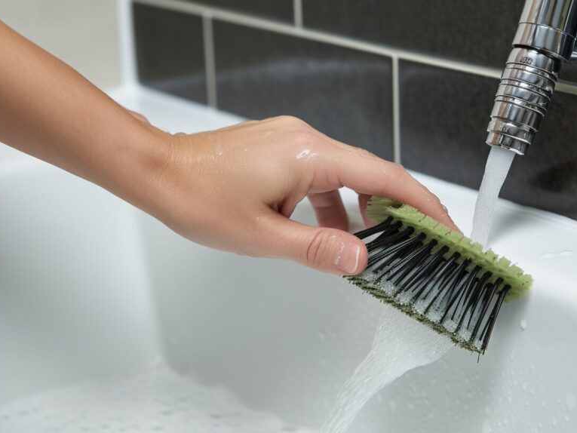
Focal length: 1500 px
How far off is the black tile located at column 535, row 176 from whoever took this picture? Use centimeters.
From the lens, the black tile located at column 535, row 176 is about 82.1 centimetres away.
